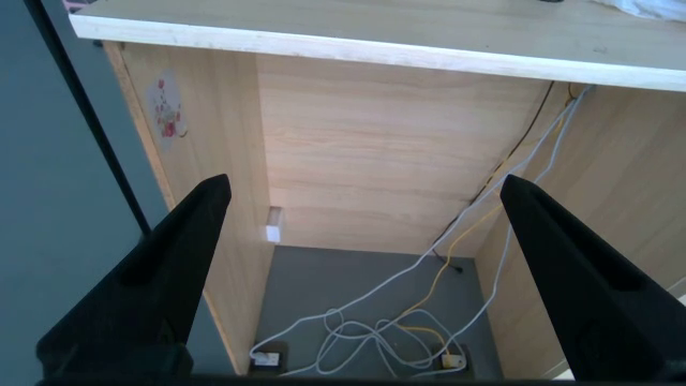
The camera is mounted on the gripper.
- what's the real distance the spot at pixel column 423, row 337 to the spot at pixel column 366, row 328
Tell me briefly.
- Approximately 184 mm.
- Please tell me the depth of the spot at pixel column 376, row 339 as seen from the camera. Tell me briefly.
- 1127 mm from the camera.
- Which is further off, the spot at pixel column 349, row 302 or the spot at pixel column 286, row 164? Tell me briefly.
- The spot at pixel column 349, row 302 is further.
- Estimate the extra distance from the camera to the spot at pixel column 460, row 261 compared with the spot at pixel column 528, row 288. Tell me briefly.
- 323 mm behind.
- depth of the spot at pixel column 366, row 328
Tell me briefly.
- The spot at pixel column 366, row 328 sits about 1146 mm away.
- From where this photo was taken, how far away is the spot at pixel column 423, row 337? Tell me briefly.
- The depth is 1147 mm.
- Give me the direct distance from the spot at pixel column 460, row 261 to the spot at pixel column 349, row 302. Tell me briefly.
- That's roughly 437 mm.
